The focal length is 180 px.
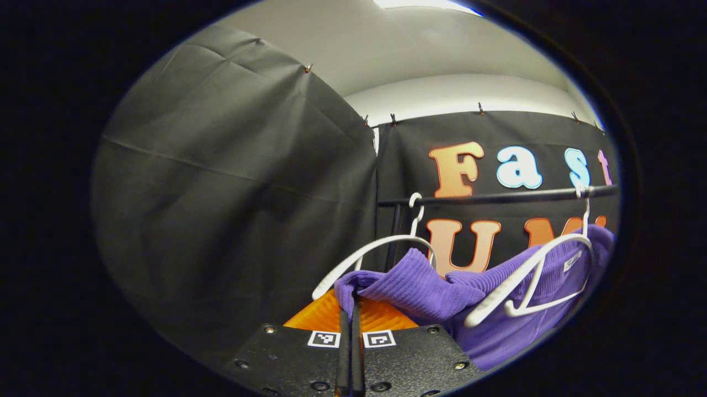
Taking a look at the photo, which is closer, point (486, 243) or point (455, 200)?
point (455, 200)

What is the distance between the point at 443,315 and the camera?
0.09 meters

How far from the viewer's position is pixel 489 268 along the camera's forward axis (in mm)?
483

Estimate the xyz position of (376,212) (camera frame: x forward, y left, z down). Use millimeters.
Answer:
(916, -124, 71)

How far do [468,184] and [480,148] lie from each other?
22.0cm

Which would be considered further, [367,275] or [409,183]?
[409,183]

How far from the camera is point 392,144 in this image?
97.1 centimetres

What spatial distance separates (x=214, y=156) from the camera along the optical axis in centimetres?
30.9

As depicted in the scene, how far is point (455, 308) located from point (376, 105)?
2.57m

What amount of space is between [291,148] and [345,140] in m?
0.35

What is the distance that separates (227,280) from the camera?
31.4cm

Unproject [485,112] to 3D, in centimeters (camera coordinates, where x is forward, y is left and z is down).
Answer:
(63.2, -71.8, -53.9)

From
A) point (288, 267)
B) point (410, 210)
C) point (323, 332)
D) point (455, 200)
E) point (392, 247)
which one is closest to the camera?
point (323, 332)

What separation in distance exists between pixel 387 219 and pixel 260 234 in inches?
24.31

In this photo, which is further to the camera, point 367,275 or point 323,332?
point 367,275

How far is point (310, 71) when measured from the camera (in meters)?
0.58

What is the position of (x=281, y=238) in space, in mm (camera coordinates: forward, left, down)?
(475, 206, 125)

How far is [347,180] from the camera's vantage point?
2.545 ft

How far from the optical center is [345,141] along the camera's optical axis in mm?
793

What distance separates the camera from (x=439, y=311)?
0.09 m

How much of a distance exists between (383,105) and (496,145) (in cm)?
191.7

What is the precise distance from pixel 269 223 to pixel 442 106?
2187 mm

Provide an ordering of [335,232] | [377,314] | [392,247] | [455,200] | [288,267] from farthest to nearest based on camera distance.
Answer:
[335,232] > [288,267] > [392,247] > [455,200] > [377,314]
